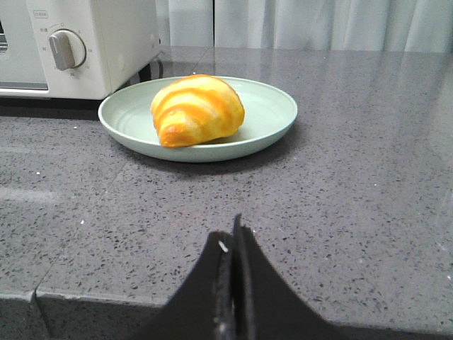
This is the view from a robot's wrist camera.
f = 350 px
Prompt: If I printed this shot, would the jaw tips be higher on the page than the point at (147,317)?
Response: Yes.

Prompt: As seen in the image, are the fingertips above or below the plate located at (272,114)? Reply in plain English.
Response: The fingertips appear below the plate located at (272,114) in the image.

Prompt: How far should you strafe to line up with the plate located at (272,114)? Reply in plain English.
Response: It comes to 1.8 inches right.

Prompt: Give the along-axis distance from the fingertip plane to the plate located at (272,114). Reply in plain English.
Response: About 10.8 inches along the axis.

